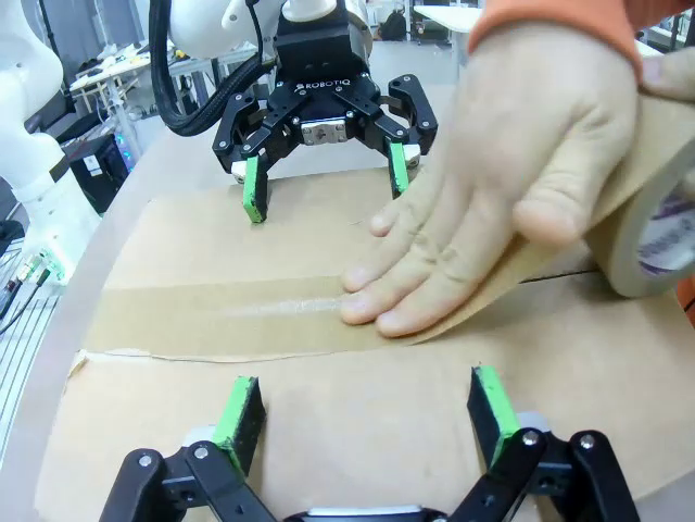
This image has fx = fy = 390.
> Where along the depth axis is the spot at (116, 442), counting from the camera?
0.136 m
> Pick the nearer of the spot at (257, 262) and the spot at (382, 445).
the spot at (382, 445)
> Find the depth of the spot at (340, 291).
0.204 m
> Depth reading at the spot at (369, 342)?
0.181 m
